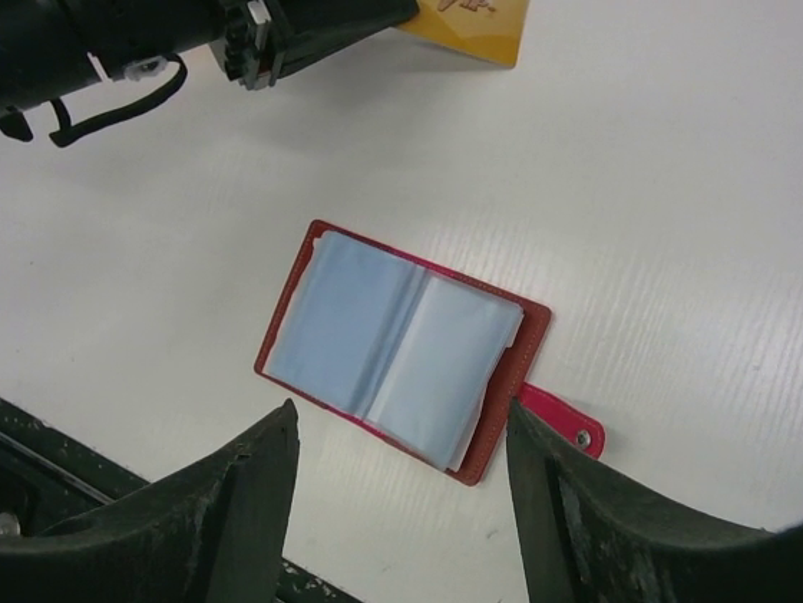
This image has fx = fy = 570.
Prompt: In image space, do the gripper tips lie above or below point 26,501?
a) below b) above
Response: b

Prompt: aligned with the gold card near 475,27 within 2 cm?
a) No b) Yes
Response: a

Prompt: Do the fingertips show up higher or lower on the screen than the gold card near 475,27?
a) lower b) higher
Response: a

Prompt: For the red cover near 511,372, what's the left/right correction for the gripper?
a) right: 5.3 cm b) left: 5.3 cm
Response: a

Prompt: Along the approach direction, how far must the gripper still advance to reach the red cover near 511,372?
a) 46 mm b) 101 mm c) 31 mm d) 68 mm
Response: b

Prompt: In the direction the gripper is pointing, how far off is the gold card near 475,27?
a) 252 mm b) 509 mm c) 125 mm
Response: a

